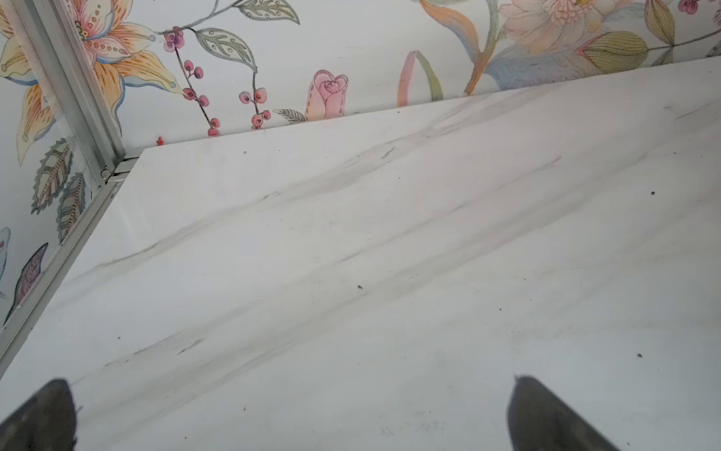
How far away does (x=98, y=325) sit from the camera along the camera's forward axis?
285 mm

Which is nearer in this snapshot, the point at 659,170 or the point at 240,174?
the point at 659,170

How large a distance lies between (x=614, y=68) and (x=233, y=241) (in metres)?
0.436

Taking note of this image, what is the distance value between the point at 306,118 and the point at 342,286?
10.30 inches

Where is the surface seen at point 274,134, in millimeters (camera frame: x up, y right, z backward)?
(89, -91, -447)

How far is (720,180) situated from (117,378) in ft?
1.330

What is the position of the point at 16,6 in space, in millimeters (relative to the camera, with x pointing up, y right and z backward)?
(199, -338, -363)

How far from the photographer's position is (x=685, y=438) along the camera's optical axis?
0.219m

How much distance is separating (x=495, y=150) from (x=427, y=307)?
0.554ft

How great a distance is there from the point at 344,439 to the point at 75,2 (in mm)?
457

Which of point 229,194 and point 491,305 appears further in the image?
point 229,194

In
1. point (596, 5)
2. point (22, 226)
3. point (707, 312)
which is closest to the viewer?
point (707, 312)

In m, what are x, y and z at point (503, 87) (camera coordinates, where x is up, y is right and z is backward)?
(0.145, 0.154, -0.500)

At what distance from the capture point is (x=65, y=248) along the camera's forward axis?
36.4 centimetres

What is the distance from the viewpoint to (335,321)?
274 millimetres

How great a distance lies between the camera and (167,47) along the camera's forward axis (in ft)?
1.431

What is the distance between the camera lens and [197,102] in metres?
0.478

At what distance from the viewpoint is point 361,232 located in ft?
1.083

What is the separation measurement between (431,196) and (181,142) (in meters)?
0.280

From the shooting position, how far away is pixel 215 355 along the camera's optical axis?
0.861 feet

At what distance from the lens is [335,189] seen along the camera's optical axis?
371 millimetres

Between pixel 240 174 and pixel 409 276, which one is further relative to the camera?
pixel 240 174

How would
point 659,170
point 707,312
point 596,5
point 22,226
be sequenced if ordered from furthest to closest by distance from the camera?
point 596,5, point 22,226, point 659,170, point 707,312
